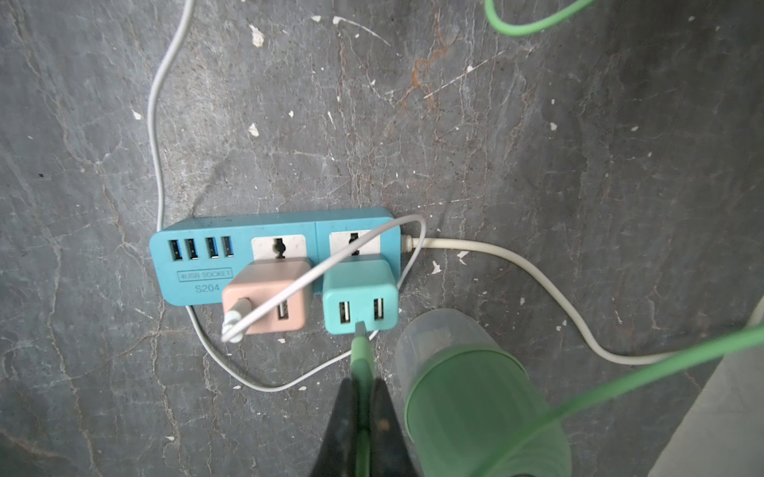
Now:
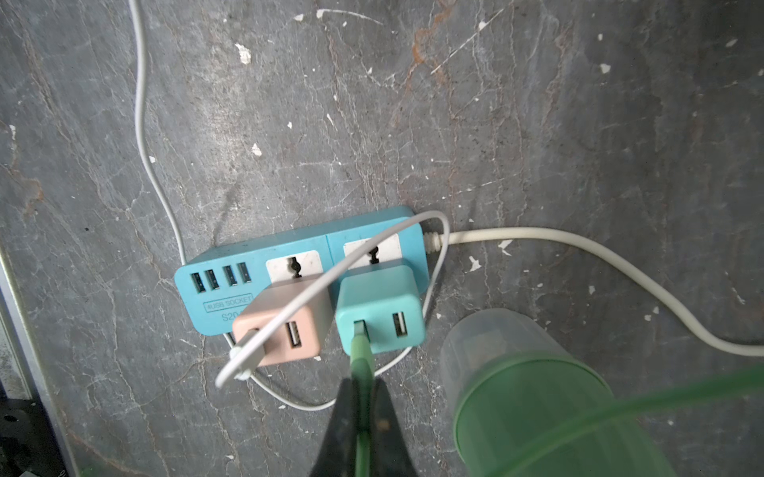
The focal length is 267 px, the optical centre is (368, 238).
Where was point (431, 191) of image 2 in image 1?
[409, 199]
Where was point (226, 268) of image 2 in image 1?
[208, 240]
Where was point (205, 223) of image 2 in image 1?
[186, 192]
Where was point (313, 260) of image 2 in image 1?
[299, 244]
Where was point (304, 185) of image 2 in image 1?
[295, 172]
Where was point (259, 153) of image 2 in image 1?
[256, 133]
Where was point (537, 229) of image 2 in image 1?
[489, 245]
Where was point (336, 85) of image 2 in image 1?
[340, 87]
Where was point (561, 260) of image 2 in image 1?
[503, 274]
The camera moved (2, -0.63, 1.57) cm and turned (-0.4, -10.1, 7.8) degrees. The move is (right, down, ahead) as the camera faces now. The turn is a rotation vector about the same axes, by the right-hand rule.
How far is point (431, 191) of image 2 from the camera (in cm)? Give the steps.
In image 1: (409, 199)
Lens distortion: small
With the camera's turn undone = (409, 199) rotated by (0.4, 10.1, -7.8) degrees = (453, 187)
Shift in x = 453 - 431 = 22 px
Pixels from centre = 453 - 368 = 85 px
Depth = (focal length * move right - pixels from centre * move ahead) / shift = (267 * 2 - 85 * 1.57) / 22 = (534 - 133.45) / 22 = 400.55 / 22 = 18.2 cm
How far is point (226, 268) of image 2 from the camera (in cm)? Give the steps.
In image 1: (208, 240)
Lens distortion: small
With the camera's turn undone = (208, 240) rotated by (0.4, 10.1, -7.8) degrees = (268, 255)
Shift in x = 268 - 226 = 42 px
Pixels from centre = 268 - 368 = -100 px
Depth = (focal length * move right - pixels from centre * move ahead) / shift = (267 * 2 - (-100) * 1.57) / 42 = (534 - (-157)) / 42 = 691 / 42 = 16.5 cm
